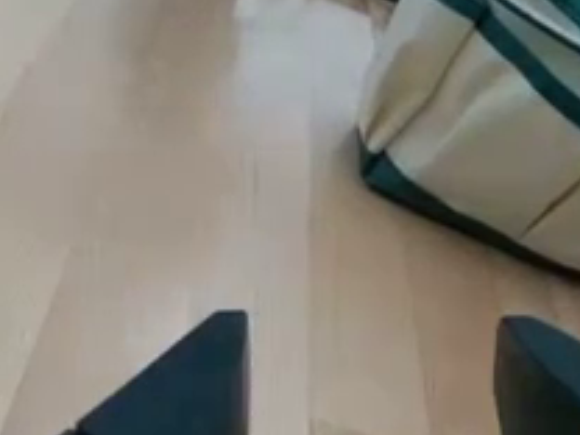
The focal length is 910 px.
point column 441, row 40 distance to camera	43 centimetres.
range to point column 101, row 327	31 centimetres.
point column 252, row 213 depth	41 centimetres.
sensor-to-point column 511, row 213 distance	43 centimetres.
